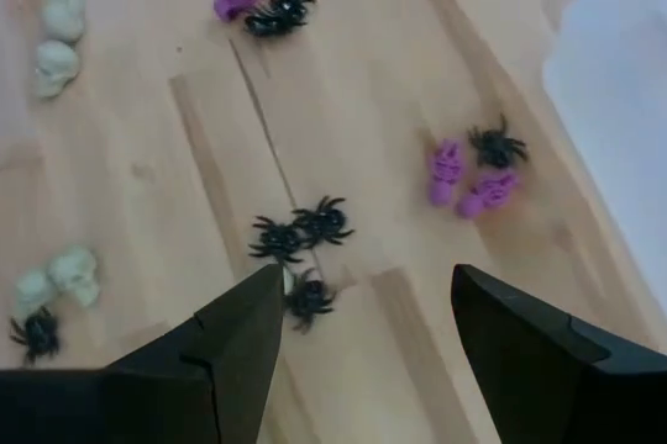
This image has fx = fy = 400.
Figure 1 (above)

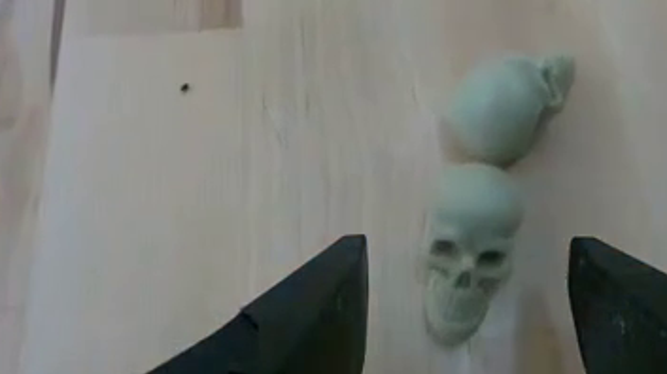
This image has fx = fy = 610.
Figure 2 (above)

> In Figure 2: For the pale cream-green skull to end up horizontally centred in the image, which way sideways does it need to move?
left
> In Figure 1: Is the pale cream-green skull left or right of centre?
left
